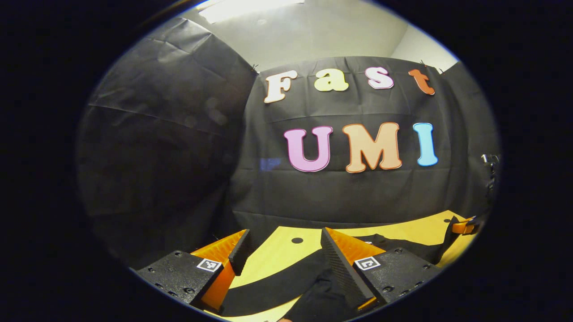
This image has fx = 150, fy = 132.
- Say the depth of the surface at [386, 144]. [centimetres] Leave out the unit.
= 62.0
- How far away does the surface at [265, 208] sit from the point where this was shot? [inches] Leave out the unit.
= 35.0
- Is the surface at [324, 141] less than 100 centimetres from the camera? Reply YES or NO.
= YES.
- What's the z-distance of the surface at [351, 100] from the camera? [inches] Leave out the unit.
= 27.7
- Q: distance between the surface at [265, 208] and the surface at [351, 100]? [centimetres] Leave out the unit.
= 94.1
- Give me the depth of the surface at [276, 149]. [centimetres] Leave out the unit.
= 89.2
